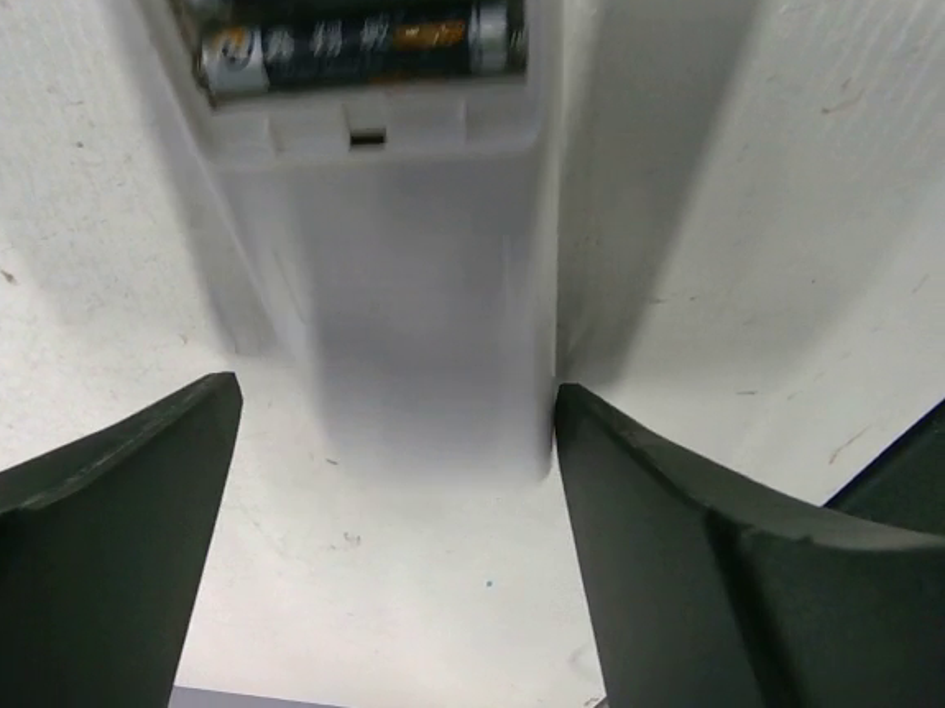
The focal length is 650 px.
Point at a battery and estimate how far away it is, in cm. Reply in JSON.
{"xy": [449, 41], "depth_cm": 8.7}
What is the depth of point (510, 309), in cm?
12.6
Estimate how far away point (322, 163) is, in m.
0.10
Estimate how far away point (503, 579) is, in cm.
24.7
